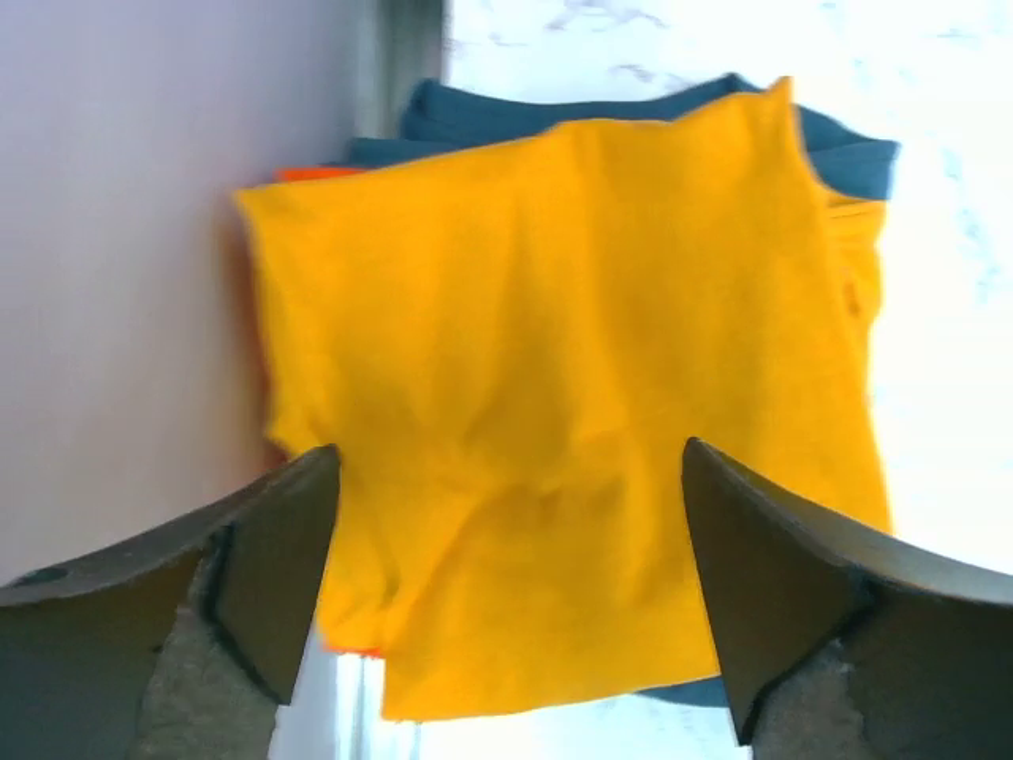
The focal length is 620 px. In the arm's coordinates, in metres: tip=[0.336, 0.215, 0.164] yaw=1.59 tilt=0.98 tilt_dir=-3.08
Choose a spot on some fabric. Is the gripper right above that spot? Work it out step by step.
Fabric: at (445, 119)
Where the gripper would land: (526, 453)
Gap right in the image ≈ -0.043 m
Gap up in the image ≈ 0.165 m
Image right, in the arm's axes = (cos(yaw), sin(yaw)) = (cos(1.59), sin(1.59)) = (-0.019, 1.000)
Image up, in the arm's axes = (-sin(yaw), cos(yaw)) = (-1.000, -0.019)
Move = gap right × image right + gap up × image up = -0.043 × (-0.019, 1.000) + 0.165 × (-1.000, -0.019) = (-0.164, -0.046) m
New position = tip + move = (0.336, 0.215) + (-0.164, -0.046) = (0.172, 0.169) m
Length of the move = √((-0.164)² + (-0.046)²) = 0.170 m
Lined up (within 0.02 m)? 0.170 ≥ 0.02, so no
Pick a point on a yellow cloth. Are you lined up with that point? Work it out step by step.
Yellow cloth: at (512, 323)
Where the gripper would land: (526, 453)
Gap right in the image ≈ -0.005 m
Gap up in the image ≈ 0.047 m
Image right, in the arm's axes = (cos(yaw), sin(yaw)) = (cos(1.59), sin(1.59)) = (-0.019, 1.000)
Image up, in the arm's axes = (-sin(yaw), cos(yaw)) = (-1.000, -0.019)
Move = gap right × image right + gap up × image up = -0.005 × (-0.019, 1.000) + 0.047 × (-1.000, -0.019) = (-0.047, -0.006) m
New position = tip + move = (0.336, 0.215) + (-0.047, -0.006) = (0.289, 0.209) m
Length of the move = √((-0.047)² + (-0.006)²) = 0.047 m
Lined up (within 0.02 m)? 0.047 ≥ 0.02, so no
